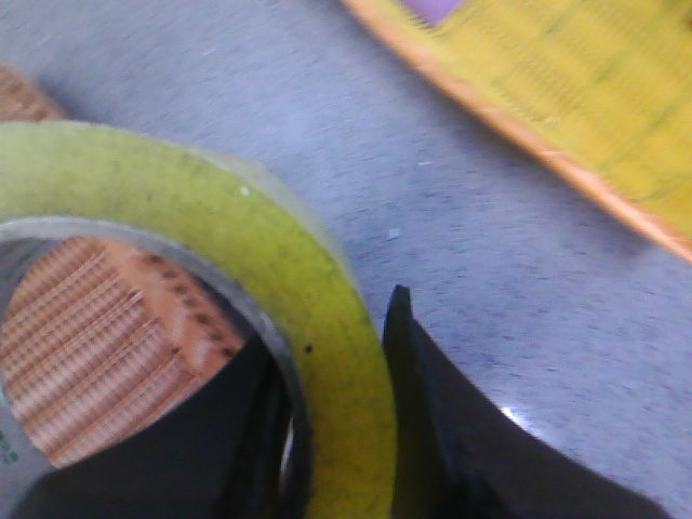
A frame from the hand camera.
how far behind the spot at <474, 398>, depth-wise, is the spot at <662, 45> (cm)?
The front-to-back separation from the spot at <474, 398> back to the spot at <662, 45> is 27.1 centimeters.
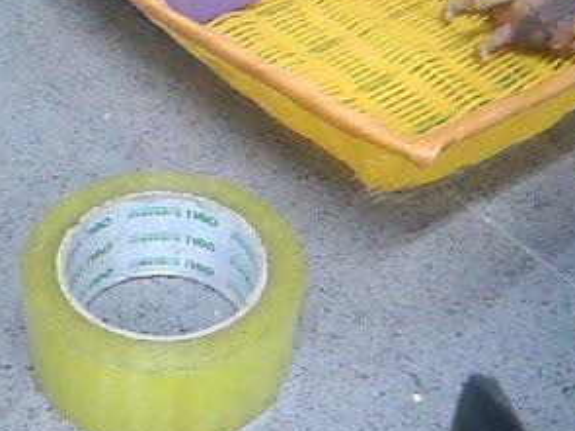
how far behind the spot at <209, 391>, depth-wise, is the spot at <119, 51> (cm)?
The front-to-back separation from the spot at <209, 391> back to the spot at <119, 51> is 21.0 centimeters.
